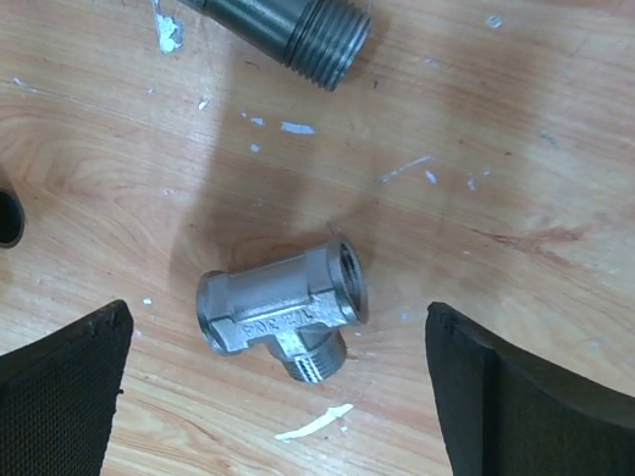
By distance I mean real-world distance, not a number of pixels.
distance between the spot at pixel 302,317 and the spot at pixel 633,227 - 9 centimeters
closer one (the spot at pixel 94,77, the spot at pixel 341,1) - The spot at pixel 341,1
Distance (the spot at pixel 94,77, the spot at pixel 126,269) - 6 centimeters
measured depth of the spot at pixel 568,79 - 13 centimeters
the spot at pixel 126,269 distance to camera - 17 centimeters
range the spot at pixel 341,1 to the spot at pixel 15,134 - 10 centimeters
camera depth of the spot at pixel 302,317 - 14 centimeters
